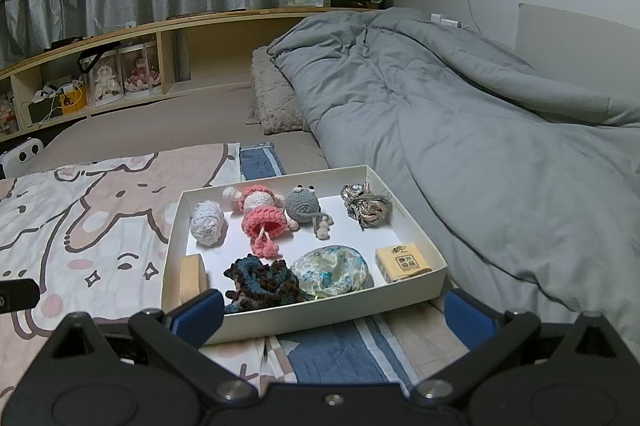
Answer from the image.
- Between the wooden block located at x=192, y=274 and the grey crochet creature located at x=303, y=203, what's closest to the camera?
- The wooden block.
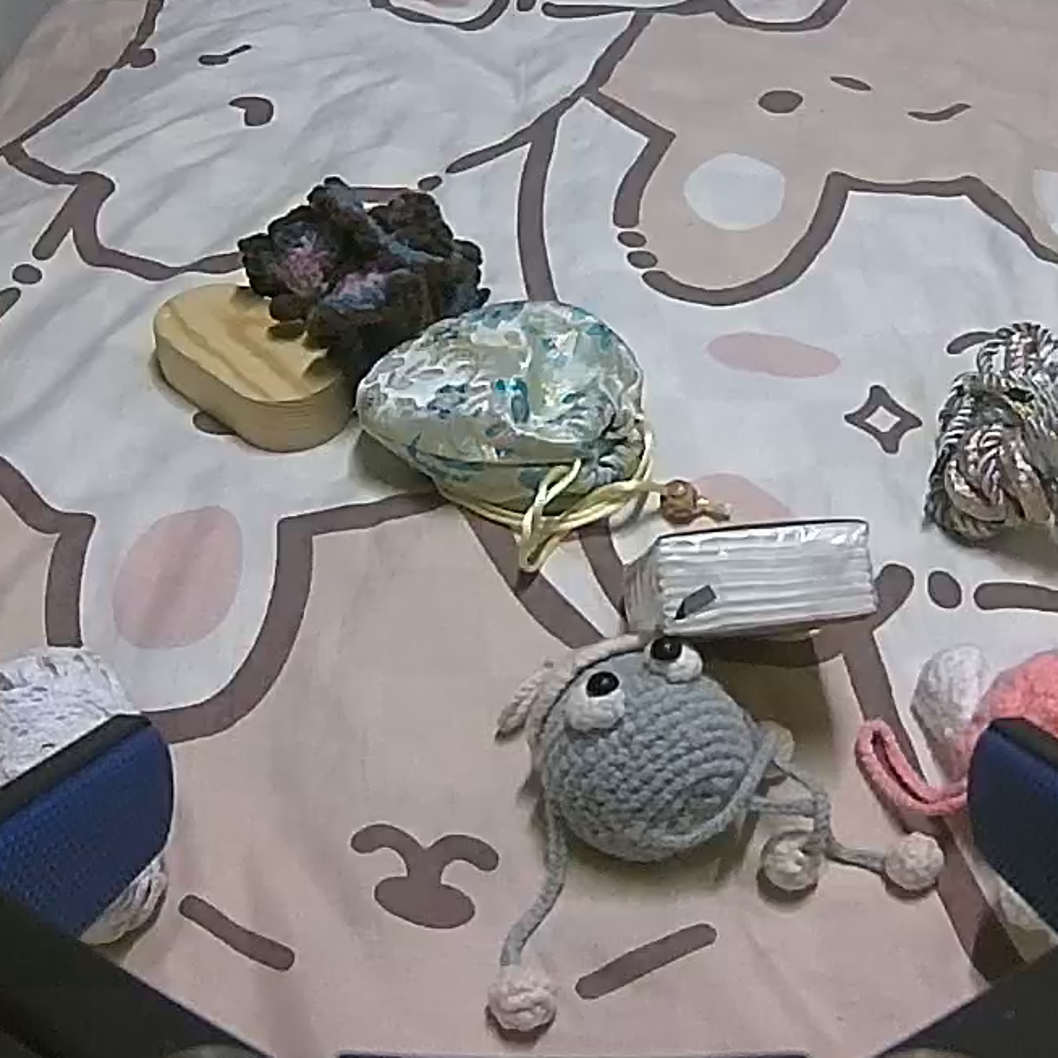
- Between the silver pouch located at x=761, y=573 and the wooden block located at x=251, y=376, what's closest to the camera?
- The silver pouch.
